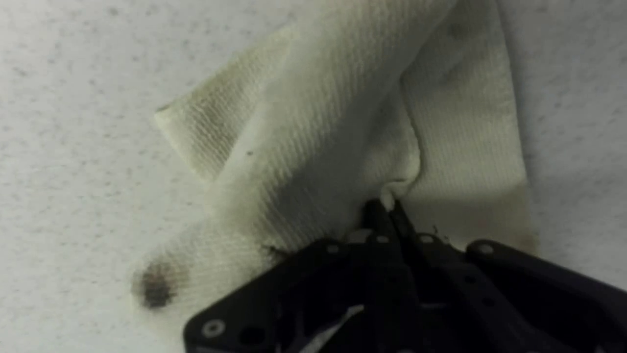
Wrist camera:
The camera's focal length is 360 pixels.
depth at point 567,189: 7 inches
camera-to-point 260,188 distance: 5 inches
distance to point 462,136 minus distance to point 337,77: 1 inch
